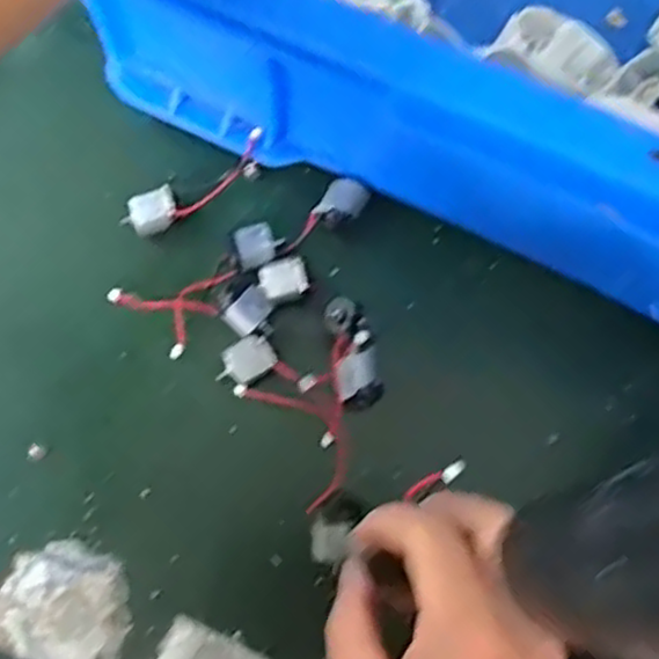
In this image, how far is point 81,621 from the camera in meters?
0.35

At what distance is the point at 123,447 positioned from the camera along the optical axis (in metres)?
0.38

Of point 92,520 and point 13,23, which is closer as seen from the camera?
point 13,23

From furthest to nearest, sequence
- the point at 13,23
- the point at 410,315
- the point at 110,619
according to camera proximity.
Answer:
the point at 410,315, the point at 110,619, the point at 13,23

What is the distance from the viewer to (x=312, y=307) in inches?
15.60

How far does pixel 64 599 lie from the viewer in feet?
1.17

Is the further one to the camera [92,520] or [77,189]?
[77,189]

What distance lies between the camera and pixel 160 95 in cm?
38.5

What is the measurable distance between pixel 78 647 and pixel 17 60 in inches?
11.66

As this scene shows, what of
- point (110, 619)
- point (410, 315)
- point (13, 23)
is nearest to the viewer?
point (13, 23)

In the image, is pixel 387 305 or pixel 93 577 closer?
pixel 93 577

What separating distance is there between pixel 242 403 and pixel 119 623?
11.3 centimetres

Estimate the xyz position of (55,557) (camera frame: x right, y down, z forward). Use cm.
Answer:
(-12.6, 10.4, 36.1)

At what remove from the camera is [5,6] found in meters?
0.21

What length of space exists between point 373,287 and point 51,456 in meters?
0.17

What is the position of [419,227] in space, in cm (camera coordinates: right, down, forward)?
(4.3, -4.9, 39.9)

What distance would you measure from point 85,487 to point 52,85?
207 mm

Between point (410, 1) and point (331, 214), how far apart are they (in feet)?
0.32

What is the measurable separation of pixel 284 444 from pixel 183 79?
17.8 cm

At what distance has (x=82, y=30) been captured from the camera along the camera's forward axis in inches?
16.26

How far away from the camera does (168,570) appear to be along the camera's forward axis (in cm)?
36.3

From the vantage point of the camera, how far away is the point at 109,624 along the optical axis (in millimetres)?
355

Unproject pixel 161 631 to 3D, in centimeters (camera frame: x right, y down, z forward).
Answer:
(-7.5, 13.5, 35.6)
